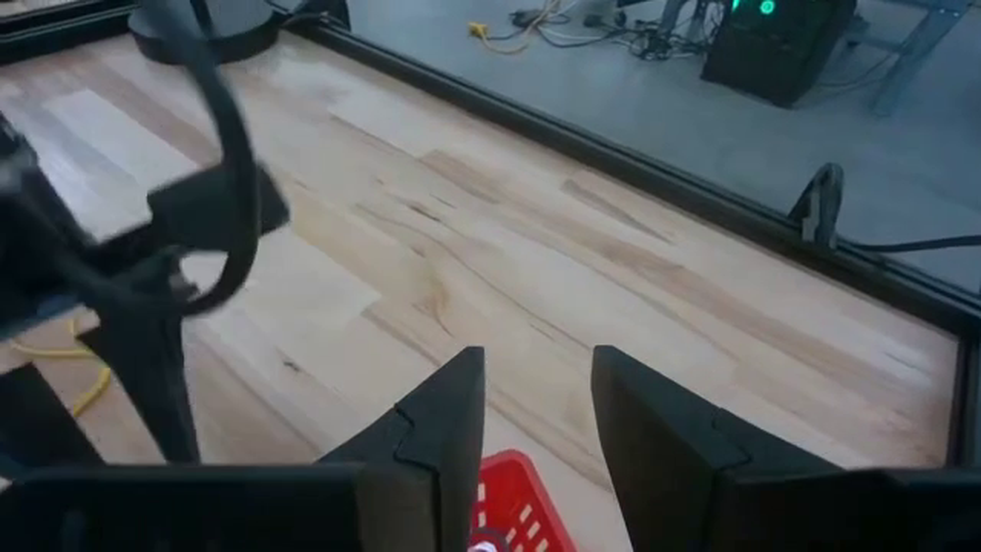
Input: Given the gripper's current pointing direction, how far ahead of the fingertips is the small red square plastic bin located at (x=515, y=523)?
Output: 69 mm.
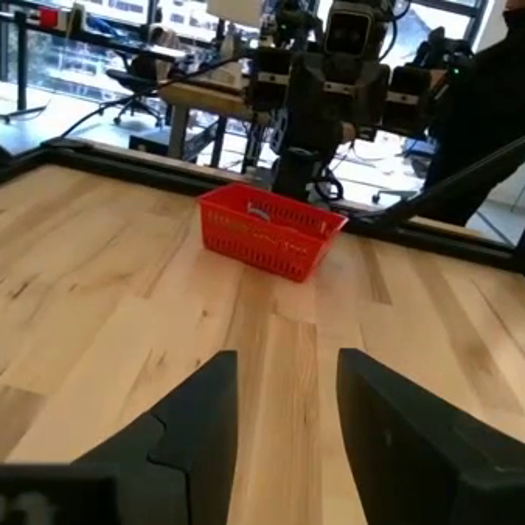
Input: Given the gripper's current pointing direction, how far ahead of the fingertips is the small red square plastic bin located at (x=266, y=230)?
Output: 426 mm.
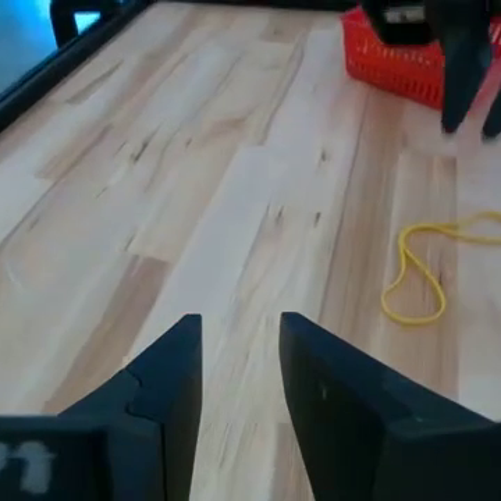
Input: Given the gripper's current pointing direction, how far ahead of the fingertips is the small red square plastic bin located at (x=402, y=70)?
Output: 351 mm.
